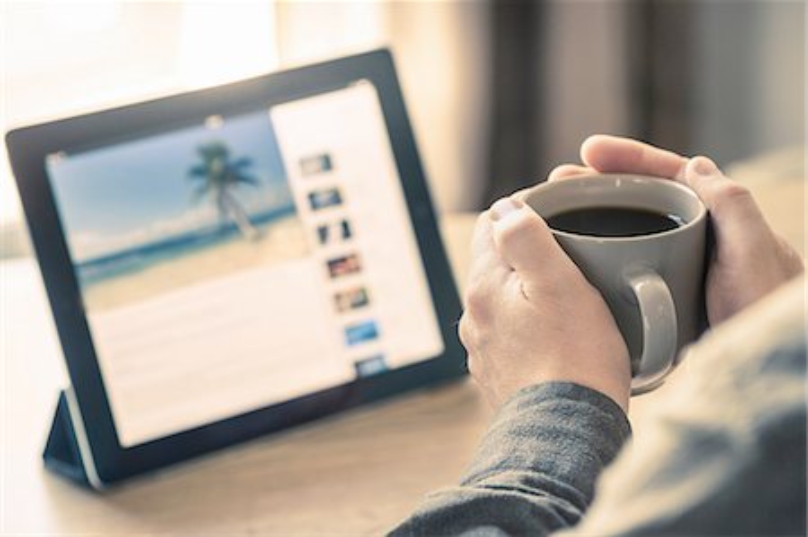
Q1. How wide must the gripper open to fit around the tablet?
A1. 21.5 centimetres

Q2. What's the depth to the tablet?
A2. 112.6 centimetres

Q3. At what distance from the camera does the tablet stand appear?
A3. 111.0 centimetres

